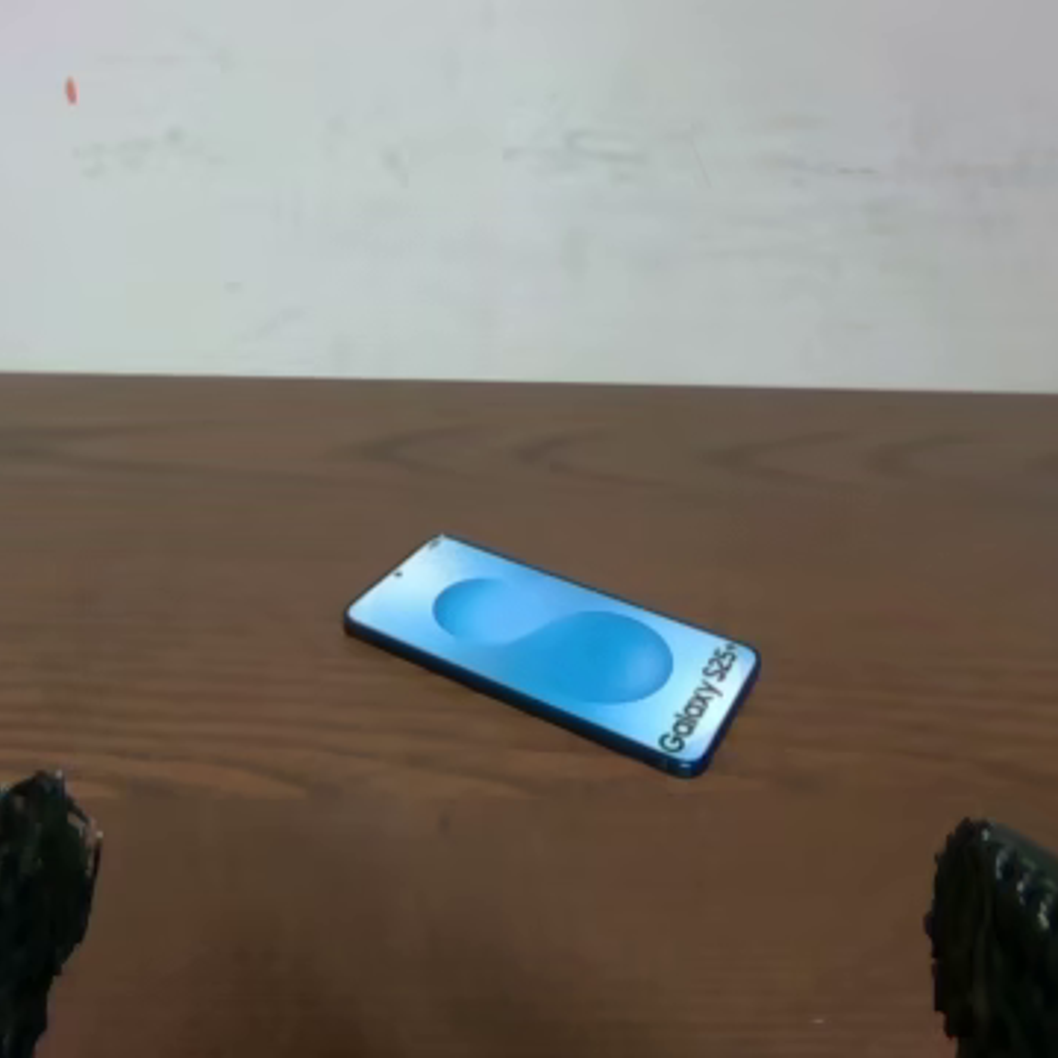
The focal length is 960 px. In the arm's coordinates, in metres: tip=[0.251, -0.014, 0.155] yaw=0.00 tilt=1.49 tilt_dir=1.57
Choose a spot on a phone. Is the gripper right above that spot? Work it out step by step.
Phone: pixel (624, 674)
Where the gripper would land: below the image
Gap right in the image ≈ 0.051 m
Gap up in the image ≈ 0.224 m
Image right, in the arm's axes = (cos(yaw), sin(yaw)) = (cos(0.00), sin(0.00)) = (1.000, 0.000)
Image up, in the arm's axes = (-sin(yaw), cos(yaw)) = (0.000, 1.000)
Move = gap right * image right + gap up * image up = 0.051 * (1.000, 0.000) + 0.224 * (0.000, 1.000) = (0.051, 0.224) m
Goal = tip + move = (0.251, -0.014) + (0.051, 0.224) = (0.302, 0.210) m
Length of the move = sqrt(0.051^2 + 0.224^2) = 0.230 m
Lined up (within 0.02 m)? 0.230 >= 0.02, so no
